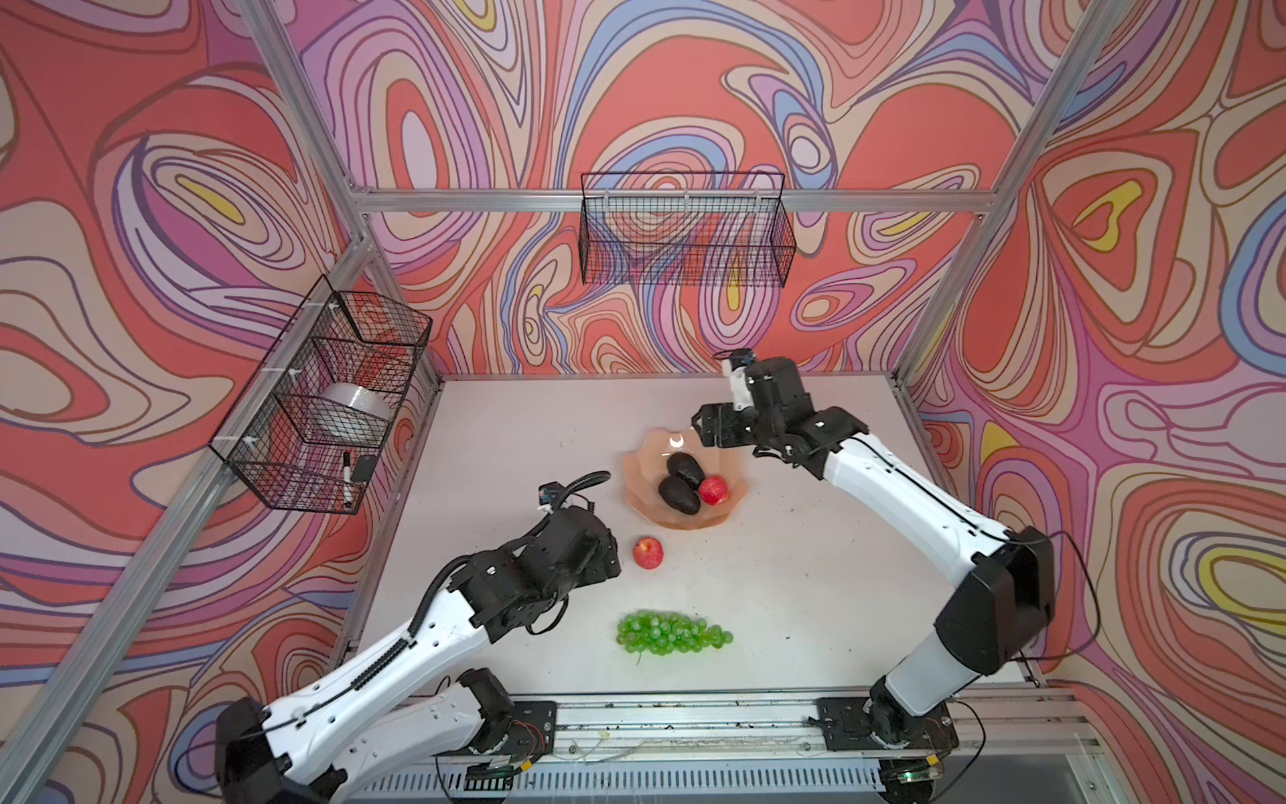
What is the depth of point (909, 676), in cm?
61.5
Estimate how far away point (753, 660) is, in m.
0.820
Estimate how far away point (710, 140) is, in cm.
87.7
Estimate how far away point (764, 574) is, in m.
0.914
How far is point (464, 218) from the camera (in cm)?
96.3
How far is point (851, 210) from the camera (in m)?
0.975
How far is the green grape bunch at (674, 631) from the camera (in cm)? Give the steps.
Edge pixels: (618, 631), (731, 631)
Real span: about 19.5 cm
Span in the image = 731 - 618 = 113 px
Focal length: about 490 px
Distance = focal length * real span / span in the image = 490 * 19.5 / 113 = 84.6 cm
